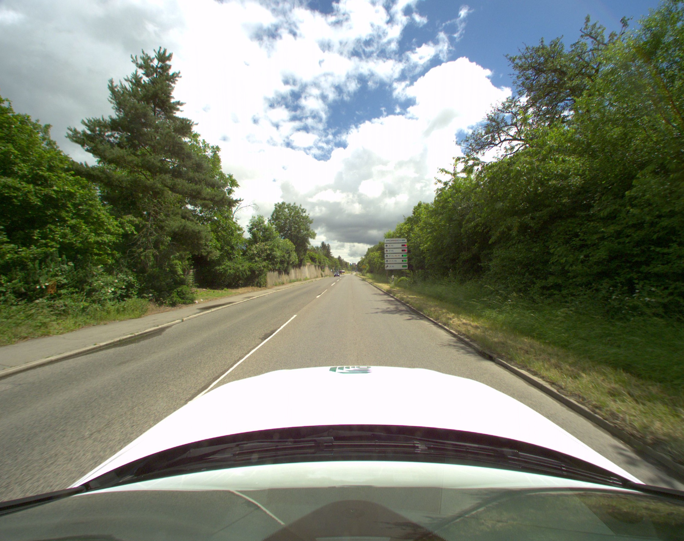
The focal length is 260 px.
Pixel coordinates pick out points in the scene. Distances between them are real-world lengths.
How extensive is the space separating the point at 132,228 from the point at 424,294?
1364cm

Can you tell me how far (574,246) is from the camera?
7.61 m

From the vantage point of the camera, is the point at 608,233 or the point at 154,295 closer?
the point at 608,233

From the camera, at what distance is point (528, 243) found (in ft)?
29.2

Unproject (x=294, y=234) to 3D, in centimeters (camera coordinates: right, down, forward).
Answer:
(-828, -534, 4033)

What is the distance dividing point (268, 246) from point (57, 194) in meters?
17.2

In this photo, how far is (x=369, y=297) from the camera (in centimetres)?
1480

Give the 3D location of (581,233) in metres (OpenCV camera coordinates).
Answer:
(6.44, -0.97, 7.02)

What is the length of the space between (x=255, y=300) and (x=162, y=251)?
17.5 feet

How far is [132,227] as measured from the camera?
9894 mm

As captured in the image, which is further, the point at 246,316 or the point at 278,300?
the point at 278,300

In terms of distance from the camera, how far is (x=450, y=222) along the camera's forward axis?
1491 cm

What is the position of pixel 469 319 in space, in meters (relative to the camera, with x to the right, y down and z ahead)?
(3.48, 1.41, 7.23)

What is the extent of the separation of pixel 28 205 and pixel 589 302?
1618cm

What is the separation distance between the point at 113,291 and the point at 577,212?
16.5 metres

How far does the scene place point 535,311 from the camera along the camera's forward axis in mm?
7084

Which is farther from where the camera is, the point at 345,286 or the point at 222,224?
the point at 345,286

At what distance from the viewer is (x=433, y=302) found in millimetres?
11283

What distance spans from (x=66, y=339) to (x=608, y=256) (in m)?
14.3

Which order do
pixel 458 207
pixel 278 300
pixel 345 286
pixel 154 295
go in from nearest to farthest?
pixel 154 295, pixel 458 207, pixel 278 300, pixel 345 286

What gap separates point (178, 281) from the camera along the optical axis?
1355cm

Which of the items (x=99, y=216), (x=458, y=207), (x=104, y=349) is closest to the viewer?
(x=104, y=349)

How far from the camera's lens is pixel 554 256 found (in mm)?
7884
